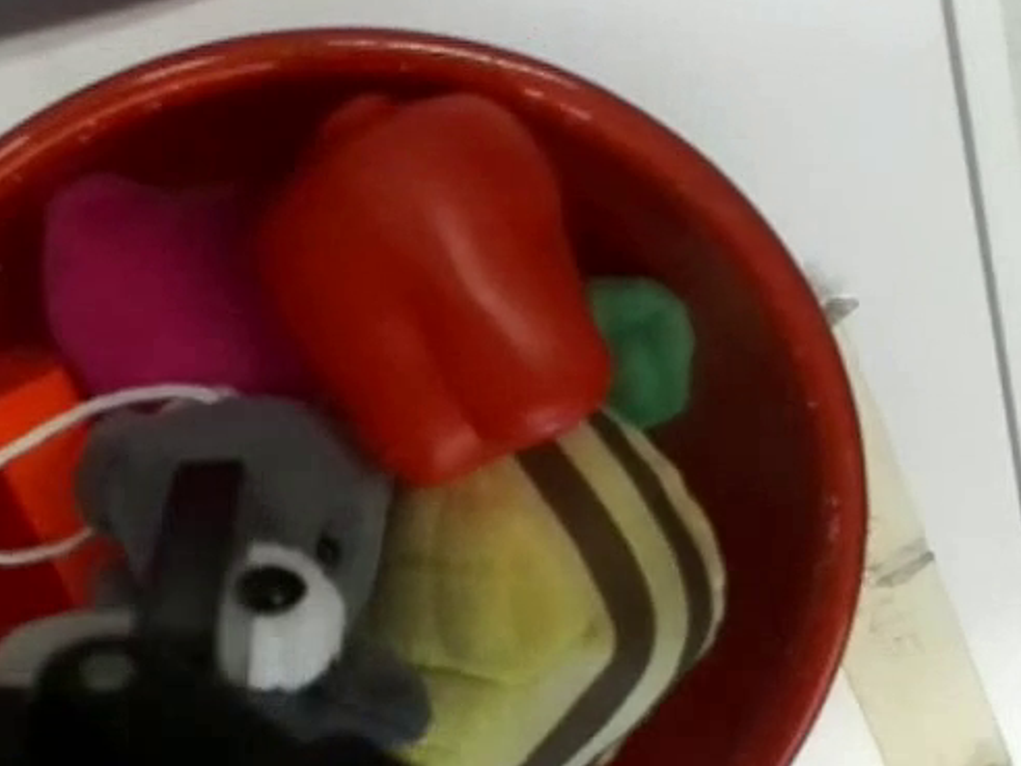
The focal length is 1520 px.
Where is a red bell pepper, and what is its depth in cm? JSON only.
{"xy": [438, 285], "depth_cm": 19.0}
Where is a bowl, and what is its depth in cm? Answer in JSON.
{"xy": [789, 503], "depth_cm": 23.5}
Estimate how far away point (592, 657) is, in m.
0.203
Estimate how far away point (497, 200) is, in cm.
19.2
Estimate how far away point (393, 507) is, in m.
0.215
